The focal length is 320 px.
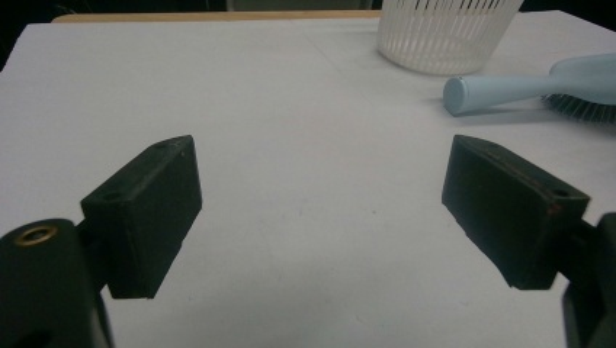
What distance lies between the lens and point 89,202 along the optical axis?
0.218ft

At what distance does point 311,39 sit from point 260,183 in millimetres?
243

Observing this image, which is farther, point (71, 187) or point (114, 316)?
point (71, 187)

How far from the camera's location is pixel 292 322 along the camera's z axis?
0.131 meters

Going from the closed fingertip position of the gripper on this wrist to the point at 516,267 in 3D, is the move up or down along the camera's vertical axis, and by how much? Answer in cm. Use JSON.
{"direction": "down", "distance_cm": 2.7}

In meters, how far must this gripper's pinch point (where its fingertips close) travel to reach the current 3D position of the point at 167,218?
0.052

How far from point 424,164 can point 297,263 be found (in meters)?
0.119

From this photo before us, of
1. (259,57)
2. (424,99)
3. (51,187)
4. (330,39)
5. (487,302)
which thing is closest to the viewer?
(487,302)

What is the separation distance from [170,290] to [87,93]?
18.8 cm

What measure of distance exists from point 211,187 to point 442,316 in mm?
135

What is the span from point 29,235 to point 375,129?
0.704 ft

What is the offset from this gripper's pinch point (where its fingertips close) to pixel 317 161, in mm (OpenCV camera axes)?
(1, -4, 101)

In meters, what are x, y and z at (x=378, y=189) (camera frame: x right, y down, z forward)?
(0.043, 0.009, 0.195)

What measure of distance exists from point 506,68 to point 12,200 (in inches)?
17.87

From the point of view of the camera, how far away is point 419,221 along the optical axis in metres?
0.180

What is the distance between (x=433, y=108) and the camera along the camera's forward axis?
0.912 feet

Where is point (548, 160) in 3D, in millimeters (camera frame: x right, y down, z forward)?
(182, -11, 237)

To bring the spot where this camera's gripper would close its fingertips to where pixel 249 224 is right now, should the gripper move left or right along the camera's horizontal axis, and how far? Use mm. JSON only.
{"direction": "left", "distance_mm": 36}

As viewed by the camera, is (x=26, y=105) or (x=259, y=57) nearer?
(x=26, y=105)

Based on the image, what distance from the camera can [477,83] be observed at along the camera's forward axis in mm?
254

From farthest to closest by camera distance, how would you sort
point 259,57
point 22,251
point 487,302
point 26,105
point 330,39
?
point 330,39, point 259,57, point 26,105, point 487,302, point 22,251

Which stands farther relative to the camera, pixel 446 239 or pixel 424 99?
pixel 424 99

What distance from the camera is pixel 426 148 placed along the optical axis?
0.762ft

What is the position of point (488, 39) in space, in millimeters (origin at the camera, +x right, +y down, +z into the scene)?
(178, -133, 308)

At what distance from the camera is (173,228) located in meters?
0.083

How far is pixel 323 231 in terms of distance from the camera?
0.550 feet

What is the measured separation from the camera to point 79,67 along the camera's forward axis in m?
0.266
